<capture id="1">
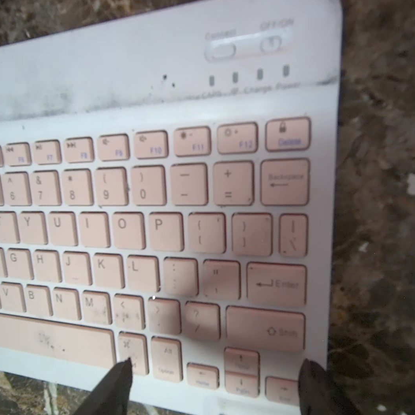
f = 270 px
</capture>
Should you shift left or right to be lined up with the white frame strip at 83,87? Left
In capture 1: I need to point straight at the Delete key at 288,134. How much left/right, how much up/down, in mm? 24 mm right / 73 mm up
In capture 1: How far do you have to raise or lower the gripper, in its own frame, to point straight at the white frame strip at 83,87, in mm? 86 mm up
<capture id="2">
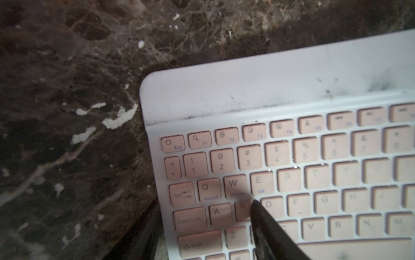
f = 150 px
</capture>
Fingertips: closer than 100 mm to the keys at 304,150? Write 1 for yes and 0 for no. 1
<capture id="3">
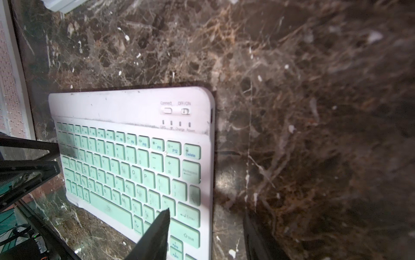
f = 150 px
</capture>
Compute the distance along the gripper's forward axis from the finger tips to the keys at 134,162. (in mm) 44 mm
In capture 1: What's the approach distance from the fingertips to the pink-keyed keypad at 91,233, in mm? 37 mm
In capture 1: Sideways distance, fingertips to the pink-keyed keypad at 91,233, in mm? 53 mm left
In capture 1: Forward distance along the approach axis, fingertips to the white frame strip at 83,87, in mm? 54 mm
